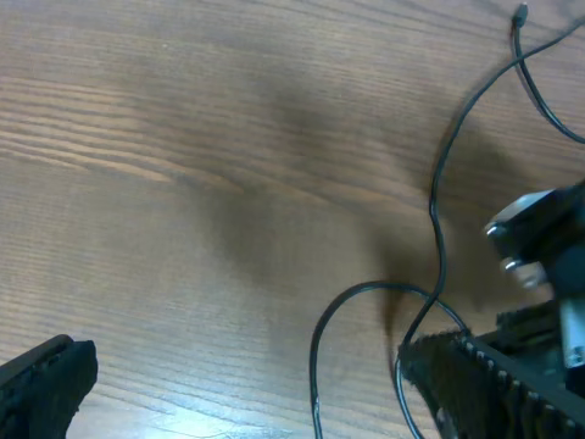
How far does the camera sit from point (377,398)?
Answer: ~0.308 m
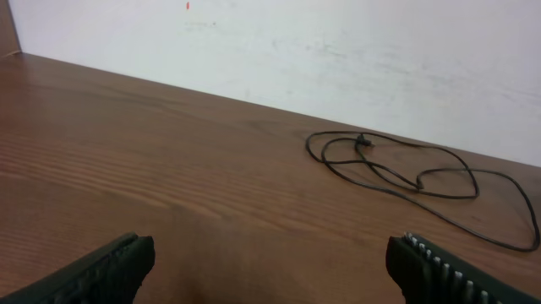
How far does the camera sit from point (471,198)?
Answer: ~0.470 m
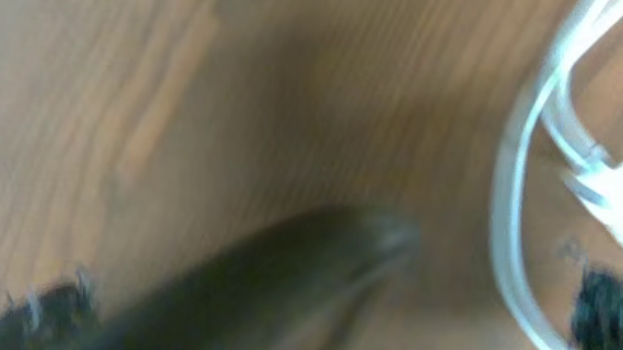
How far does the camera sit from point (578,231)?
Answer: ~0.166 m
